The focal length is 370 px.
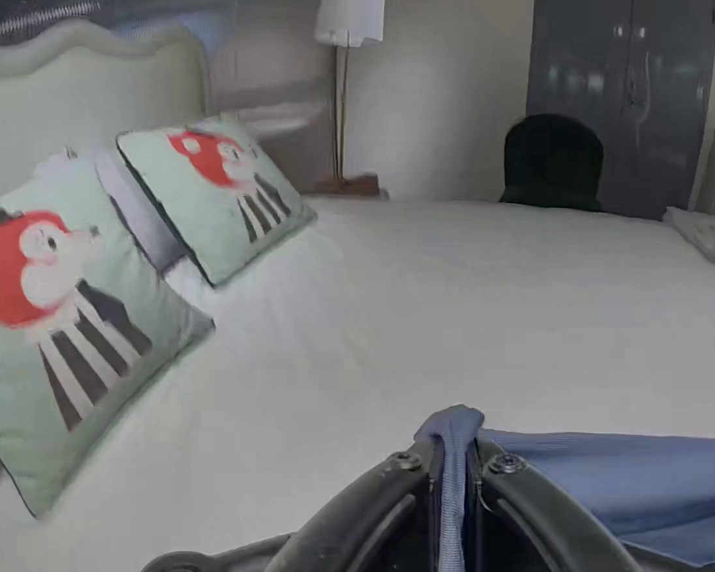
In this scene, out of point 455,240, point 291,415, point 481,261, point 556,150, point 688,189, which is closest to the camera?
point 291,415

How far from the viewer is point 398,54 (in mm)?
2190

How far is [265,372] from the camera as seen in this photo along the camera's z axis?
0.50 meters

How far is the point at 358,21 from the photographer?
1590 mm

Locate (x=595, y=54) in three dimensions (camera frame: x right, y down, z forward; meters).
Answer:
(1.484, -1.613, 1.790)

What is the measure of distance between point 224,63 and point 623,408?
68.54 inches

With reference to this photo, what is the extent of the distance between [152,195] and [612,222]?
1.21 meters

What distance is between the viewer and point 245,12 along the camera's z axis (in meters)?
1.38

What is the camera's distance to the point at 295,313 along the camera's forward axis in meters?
0.62

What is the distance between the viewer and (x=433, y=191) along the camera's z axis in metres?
2.56

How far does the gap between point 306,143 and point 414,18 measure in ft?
3.68

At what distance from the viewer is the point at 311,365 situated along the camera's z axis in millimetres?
505

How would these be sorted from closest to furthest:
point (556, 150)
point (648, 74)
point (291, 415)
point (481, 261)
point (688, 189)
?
point (291, 415) → point (481, 261) → point (556, 150) → point (648, 74) → point (688, 189)

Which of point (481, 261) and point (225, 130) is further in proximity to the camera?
point (225, 130)

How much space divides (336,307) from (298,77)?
183.8 cm

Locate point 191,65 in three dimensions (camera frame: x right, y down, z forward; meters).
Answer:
(-0.633, -0.742, 1.098)

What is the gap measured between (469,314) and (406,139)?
7.060 ft

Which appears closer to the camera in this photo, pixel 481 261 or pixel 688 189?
pixel 481 261

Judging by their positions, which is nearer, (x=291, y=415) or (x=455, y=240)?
(x=291, y=415)

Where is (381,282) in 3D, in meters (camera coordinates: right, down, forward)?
(0.044, -0.006, 0.690)

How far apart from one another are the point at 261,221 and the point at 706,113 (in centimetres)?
302.1

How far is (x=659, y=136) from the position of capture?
187.4 centimetres

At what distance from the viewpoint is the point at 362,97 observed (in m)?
2.38
